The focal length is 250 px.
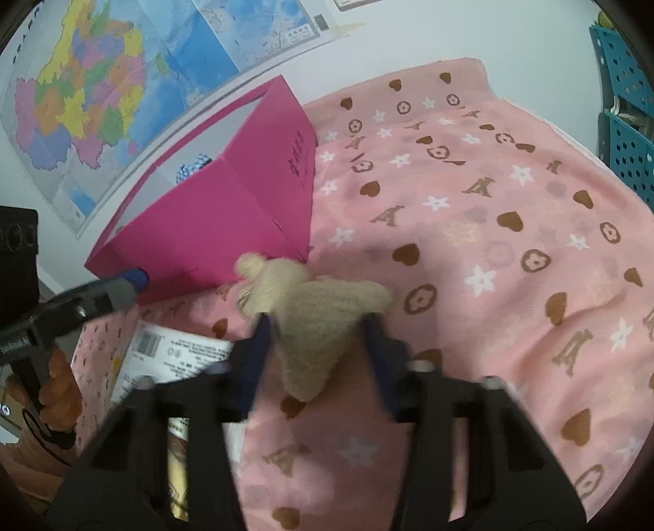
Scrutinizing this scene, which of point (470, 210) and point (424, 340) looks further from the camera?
point (470, 210)

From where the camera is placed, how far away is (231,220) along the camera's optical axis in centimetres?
16.3

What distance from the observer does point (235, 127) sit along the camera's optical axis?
33.2cm

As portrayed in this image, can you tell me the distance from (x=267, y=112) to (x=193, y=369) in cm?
21.3

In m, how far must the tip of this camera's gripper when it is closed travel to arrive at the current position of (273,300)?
0.03

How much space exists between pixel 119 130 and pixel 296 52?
37.5cm

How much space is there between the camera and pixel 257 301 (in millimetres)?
138

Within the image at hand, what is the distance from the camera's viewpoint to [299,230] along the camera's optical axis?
19.9 centimetres

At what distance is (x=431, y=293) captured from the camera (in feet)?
0.43

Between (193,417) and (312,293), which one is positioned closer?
(193,417)

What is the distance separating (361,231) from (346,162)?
0.368 ft

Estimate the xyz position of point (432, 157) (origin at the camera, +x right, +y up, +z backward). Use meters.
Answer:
(0.107, 0.092, -0.205)

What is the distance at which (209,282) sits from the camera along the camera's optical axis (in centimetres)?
22.7

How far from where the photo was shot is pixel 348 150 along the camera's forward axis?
0.924ft

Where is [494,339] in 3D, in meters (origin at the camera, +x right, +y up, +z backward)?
(0.087, -0.041, -0.096)

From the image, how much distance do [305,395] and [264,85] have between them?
0.35 metres

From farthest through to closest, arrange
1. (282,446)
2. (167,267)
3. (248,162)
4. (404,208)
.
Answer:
(167,267) > (404,208) > (248,162) > (282,446)

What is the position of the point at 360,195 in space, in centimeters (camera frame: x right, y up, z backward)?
(3.8, 5.4, -21.4)

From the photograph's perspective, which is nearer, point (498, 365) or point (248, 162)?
point (498, 365)

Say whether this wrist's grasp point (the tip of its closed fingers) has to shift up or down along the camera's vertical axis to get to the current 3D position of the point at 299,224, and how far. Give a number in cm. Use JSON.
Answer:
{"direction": "up", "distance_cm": 6.3}

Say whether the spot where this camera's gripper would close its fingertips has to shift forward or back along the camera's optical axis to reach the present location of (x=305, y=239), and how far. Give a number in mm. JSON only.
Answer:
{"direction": "forward", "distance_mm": 77}

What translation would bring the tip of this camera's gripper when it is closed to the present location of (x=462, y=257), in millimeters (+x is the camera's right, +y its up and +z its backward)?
(87, 36, -6)

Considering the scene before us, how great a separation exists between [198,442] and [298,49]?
16.39 inches

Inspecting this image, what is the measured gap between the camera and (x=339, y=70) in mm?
297

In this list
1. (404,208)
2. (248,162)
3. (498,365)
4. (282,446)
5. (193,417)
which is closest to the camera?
(193,417)

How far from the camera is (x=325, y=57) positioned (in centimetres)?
28.2

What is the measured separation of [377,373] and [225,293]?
6.80 inches
